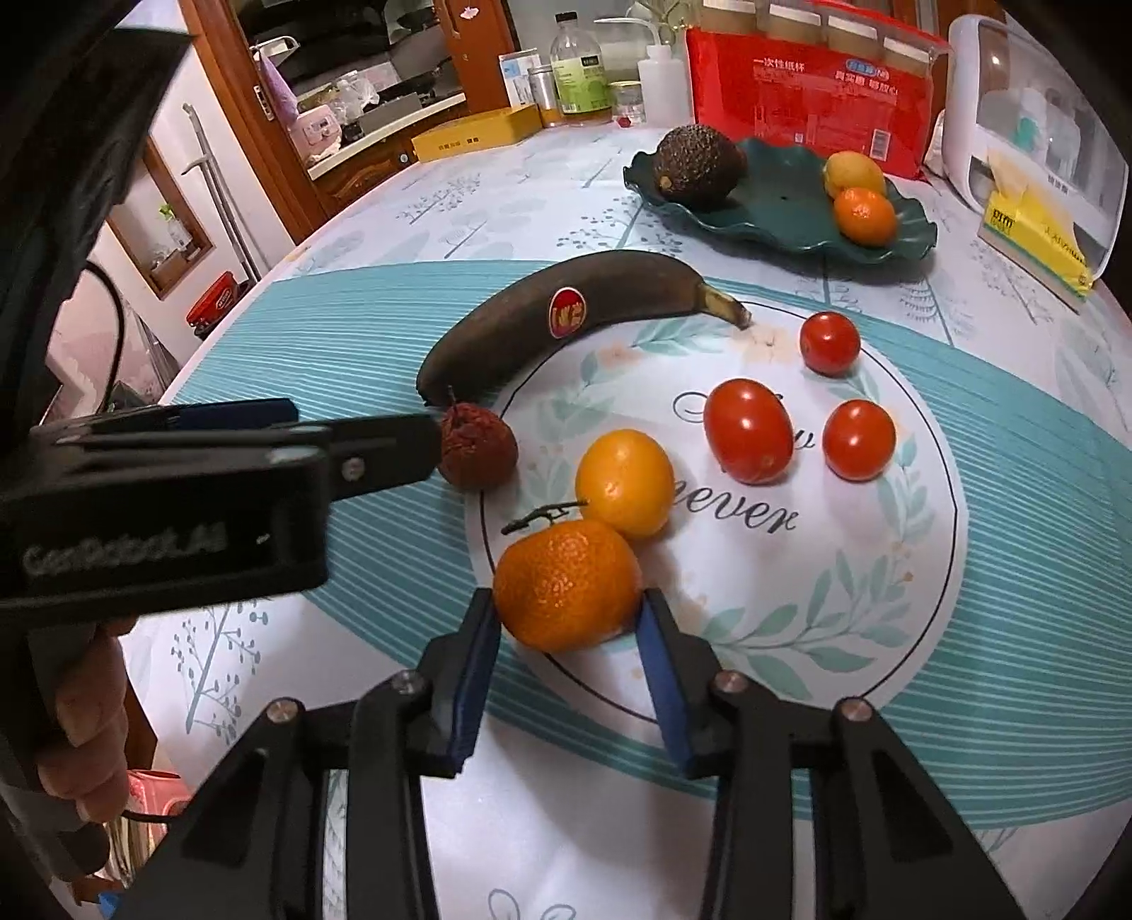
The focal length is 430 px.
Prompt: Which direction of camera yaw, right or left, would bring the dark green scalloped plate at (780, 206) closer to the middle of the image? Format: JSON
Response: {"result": "right"}

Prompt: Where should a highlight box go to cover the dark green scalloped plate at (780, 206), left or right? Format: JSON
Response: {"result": "right"}

